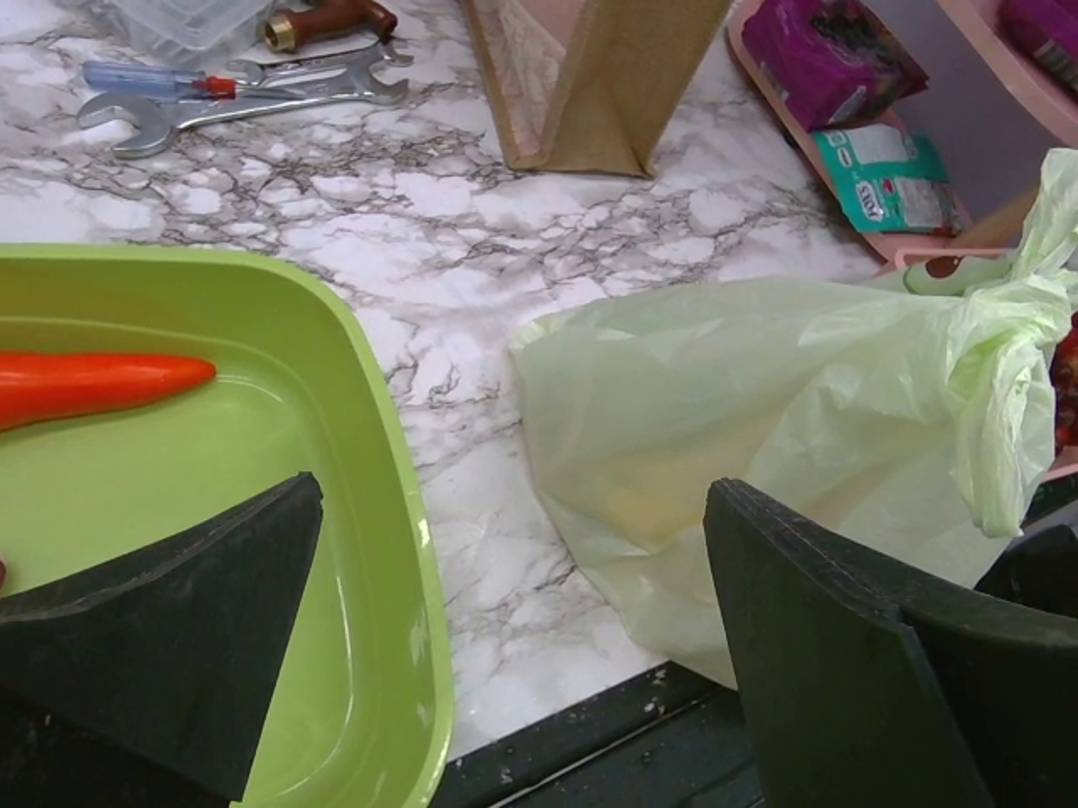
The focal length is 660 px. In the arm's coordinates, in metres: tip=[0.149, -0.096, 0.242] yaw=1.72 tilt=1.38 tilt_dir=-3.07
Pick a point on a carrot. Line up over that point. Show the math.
Carrot: pixel (42, 386)
Where the gripper would land: (375, 637)
Offset right in the image ≈ -0.169 m
Offset up in the image ≈ 0.103 m
Image right, in the arm's axes = (cos(yaw), sin(yaw)) = (cos(1.72), sin(1.72)) = (-0.149, 0.989)
Image up, in the arm's axes = (-sin(yaw), cos(yaw)) = (-0.989, -0.149)
Move = offset right · image right + offset up · image up = -0.169 · (-0.149, 0.989) + 0.103 · (-0.989, -0.149) = (-0.077, -0.182) m
Goal = tip + move = (0.149, -0.096) + (-0.077, -0.182) = (0.072, -0.278) m
Distance to move = √((-0.077)² + (-0.182)²) = 0.198 m
Lined up before moving (within 0.02 m)? 0.198 ≥ 0.02, so no
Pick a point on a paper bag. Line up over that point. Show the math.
Paper bag: pixel (585, 76)
Where the gripper would land: (375, 637)
Offset right in the image ≈ 0.101 m
Offset up in the image ≈ 0.403 m
Image right, in the arm's axes = (cos(yaw), sin(yaw)) = (cos(1.72), sin(1.72)) = (-0.149, 0.989)
Image up, in the arm's axes = (-sin(yaw), cos(yaw)) = (-0.989, -0.149)
Move = offset right · image right + offset up · image up = 0.101 · (-0.149, 0.989) + 0.403 · (-0.989, -0.149) = (-0.414, 0.040) m
Goal = tip + move = (0.149, -0.096) + (-0.414, 0.040) = (-0.265, -0.056) m
Distance to move = √((-0.414)² + 0.040²) = 0.416 m
Lined up before moving (within 0.02 m)? 0.416 ≥ 0.02, so no
